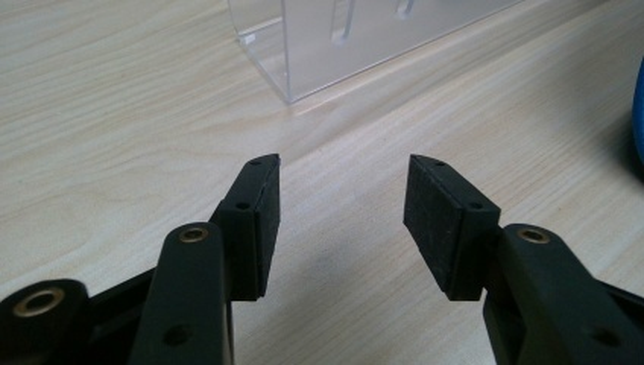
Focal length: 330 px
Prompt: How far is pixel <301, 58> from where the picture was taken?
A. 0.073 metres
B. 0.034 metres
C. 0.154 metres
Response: C. 0.154 metres

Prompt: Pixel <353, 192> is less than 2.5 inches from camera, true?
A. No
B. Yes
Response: A. No

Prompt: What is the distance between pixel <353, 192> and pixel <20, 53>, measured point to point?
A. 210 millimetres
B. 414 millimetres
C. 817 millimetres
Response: A. 210 millimetres

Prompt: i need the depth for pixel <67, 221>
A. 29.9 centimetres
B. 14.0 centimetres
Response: B. 14.0 centimetres

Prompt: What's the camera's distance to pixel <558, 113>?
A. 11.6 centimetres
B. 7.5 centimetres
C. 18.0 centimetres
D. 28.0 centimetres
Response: C. 18.0 centimetres

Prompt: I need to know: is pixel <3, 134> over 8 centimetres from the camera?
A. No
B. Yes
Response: B. Yes

